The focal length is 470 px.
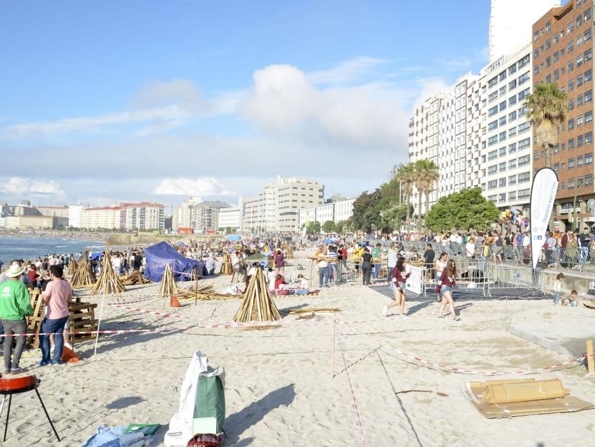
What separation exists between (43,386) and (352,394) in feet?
17.3

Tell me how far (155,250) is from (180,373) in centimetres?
1906

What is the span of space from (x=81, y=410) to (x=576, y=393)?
767 centimetres

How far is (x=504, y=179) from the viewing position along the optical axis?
6682cm

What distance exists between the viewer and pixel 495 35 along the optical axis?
74.9 metres

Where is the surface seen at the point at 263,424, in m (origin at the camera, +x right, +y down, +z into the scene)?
(-0.48, 2.80, 6.58)

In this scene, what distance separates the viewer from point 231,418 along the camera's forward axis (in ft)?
22.3

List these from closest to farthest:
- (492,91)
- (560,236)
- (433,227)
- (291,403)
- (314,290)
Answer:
(291,403), (314,290), (560,236), (433,227), (492,91)

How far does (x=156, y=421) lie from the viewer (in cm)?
665

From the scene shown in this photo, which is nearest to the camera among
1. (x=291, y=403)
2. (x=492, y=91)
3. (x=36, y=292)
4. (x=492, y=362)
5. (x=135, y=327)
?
(x=291, y=403)

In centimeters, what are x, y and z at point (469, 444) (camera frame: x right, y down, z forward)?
(217, 280, 596)

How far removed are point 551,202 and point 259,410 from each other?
1216 centimetres

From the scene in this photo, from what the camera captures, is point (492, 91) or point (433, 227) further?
point (492, 91)

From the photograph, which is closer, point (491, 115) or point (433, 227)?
point (433, 227)

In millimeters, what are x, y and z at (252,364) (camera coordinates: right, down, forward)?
(-908, 2872, 9578)

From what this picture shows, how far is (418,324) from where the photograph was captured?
13094mm

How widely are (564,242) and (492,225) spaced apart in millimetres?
42791

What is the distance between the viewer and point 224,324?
13.7 meters

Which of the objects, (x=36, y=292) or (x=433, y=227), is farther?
(x=433, y=227)

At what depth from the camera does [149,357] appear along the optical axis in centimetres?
1013

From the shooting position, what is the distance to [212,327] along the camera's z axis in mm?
13289

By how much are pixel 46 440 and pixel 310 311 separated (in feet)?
32.9

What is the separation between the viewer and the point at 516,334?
1138 cm
